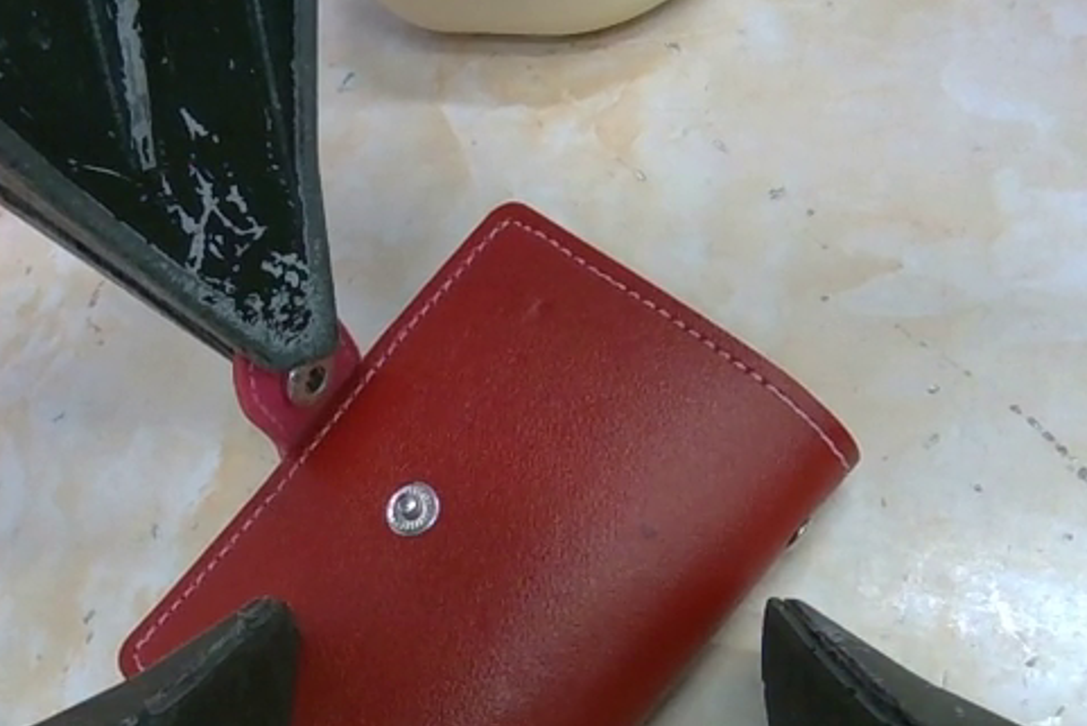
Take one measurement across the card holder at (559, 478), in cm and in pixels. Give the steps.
Real span ≈ 7.0 cm
Edge pixels: (312, 439), (645, 717)
Span in pixels = √((645 − 312)² + (717 − 439)²) = 434 px
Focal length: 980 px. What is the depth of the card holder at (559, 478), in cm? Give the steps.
Distance from the camera = focal length × real span / span in pixels = 980 × 7.0 / 434 = 15.8 cm
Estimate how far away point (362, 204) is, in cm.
23.0
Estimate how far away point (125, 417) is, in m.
0.226
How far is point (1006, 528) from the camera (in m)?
0.155
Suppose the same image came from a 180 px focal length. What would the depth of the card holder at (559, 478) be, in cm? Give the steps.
Distance from the camera = focal length × real span / span in pixels = 180 × 7.0 / 434 = 2.9 cm
